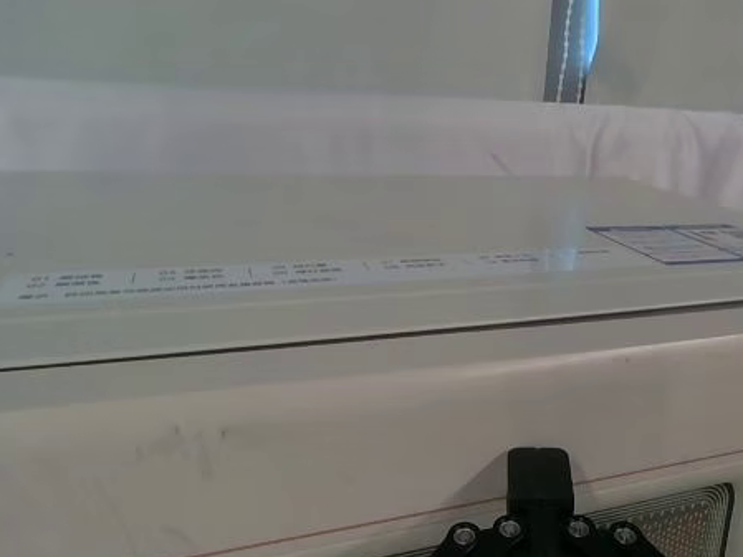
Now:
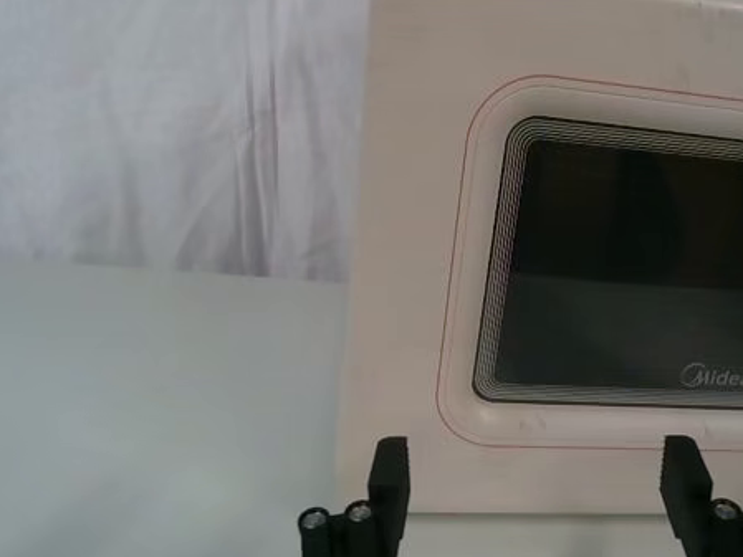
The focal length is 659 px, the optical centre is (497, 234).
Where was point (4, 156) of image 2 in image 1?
out of view
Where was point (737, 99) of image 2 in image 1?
[295, 536]
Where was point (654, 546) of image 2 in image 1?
out of view
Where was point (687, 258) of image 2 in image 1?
out of view
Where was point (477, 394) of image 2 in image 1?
out of view
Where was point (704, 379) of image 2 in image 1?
out of view
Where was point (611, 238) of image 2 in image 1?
out of view
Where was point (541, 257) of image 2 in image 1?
out of view
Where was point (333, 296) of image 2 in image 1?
out of view
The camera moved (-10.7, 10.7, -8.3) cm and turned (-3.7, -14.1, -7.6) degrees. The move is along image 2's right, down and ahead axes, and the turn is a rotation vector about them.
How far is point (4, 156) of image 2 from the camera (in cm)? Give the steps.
Match in image 1: out of view, so can't triangulate
Depth: about 56.1 cm
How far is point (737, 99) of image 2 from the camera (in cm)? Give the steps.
Match in image 1: (295, 536)
Lens distortion: small
Corrected for the turn = (295, 536) rotated by (3.7, 14.1, 7.6) degrees = (433, 456)
Disparity in y = 456 - 99 = 357 px
Pixels from centre = 456 - 234 = 222 px
Depth = (focal length * move down - pixels from centre * move ahead) / disparity = (659 * 10.7 - 222 * (-8.3)) / 357 = (7051.3 - (-1842.6)) / 357 = 8893.9 / 357 = 24.9 cm
